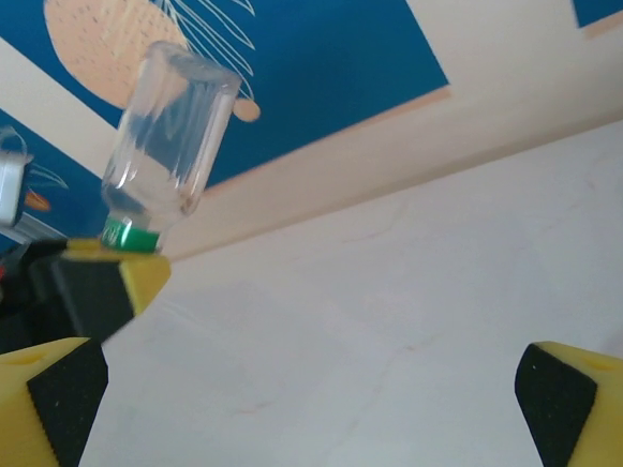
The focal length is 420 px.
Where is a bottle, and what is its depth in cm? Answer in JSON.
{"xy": [174, 121], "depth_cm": 26.1}
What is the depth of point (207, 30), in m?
0.449
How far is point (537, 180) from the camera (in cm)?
47.4
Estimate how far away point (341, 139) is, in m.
0.547
